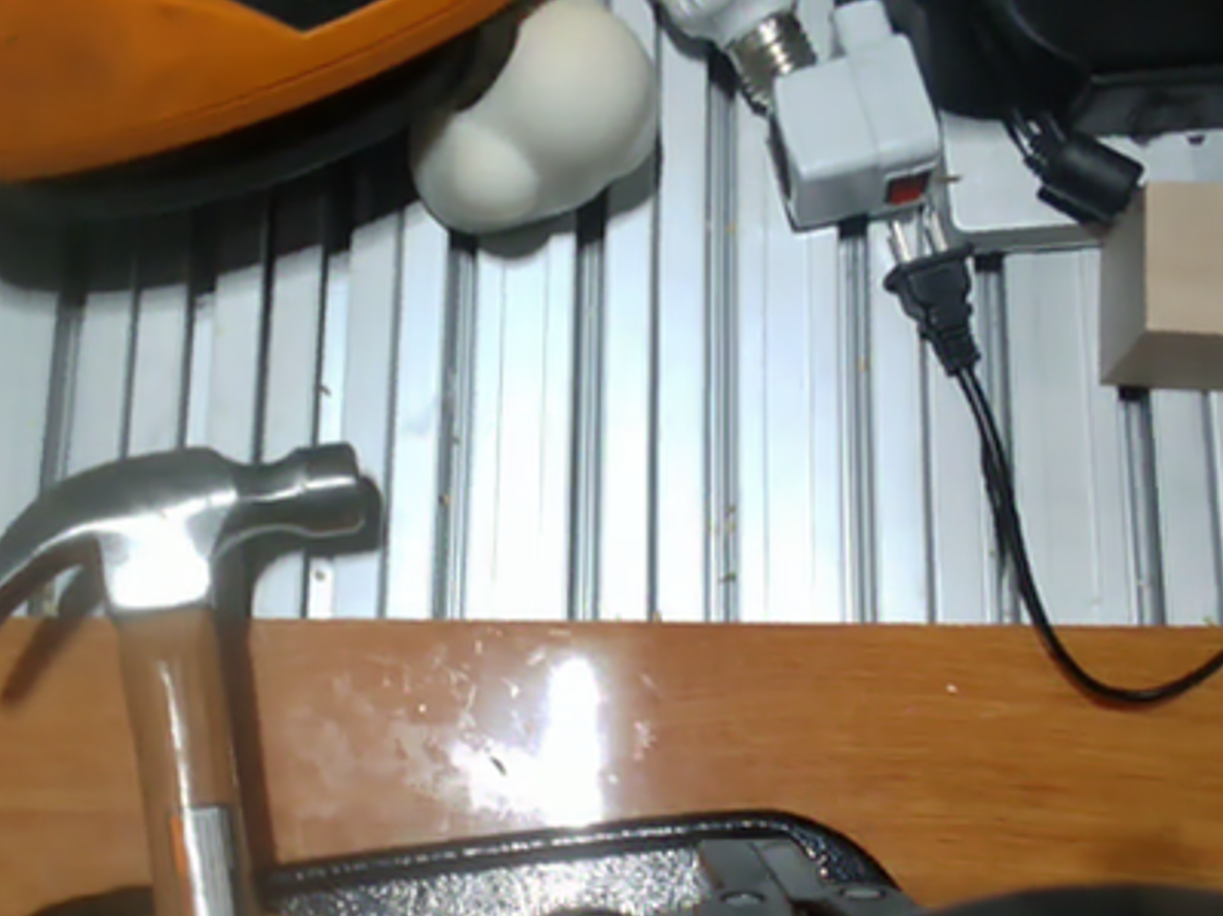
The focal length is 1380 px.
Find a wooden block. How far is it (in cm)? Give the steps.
Pixel: (1215, 243)
Edge pixels: (1210, 185), (1210, 387)
Size in the image = 387 − 185 = 202 px
True size ≈ 6.3 cm
Depth = focal length × true size / size in the image = 1380 × 6.3 / 202 = 43.0 cm
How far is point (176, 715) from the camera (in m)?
0.40
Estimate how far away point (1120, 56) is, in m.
0.43
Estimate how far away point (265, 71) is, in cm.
39.1
